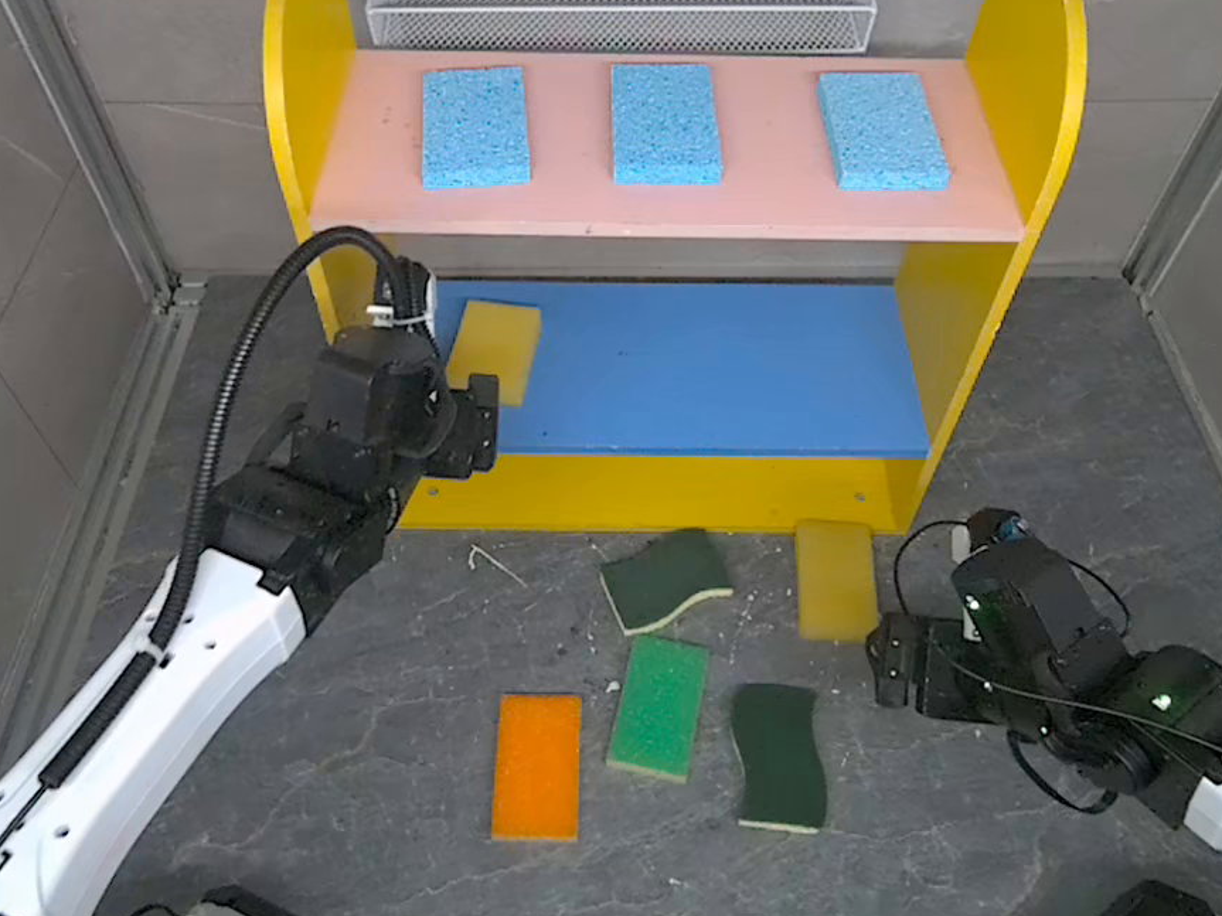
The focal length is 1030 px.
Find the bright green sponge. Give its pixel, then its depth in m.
(657, 724), 0.871 m
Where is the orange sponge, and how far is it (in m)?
(537, 745), 0.865 m
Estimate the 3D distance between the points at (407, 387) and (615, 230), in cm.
20.4
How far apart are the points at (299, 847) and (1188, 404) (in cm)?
103.4
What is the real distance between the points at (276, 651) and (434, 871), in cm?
40.3
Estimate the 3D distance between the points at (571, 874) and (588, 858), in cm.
1.7
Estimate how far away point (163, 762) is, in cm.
45.7
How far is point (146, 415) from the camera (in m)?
1.134
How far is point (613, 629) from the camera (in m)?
0.945
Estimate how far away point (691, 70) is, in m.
0.783
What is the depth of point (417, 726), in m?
0.893
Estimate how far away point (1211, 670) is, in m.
0.560
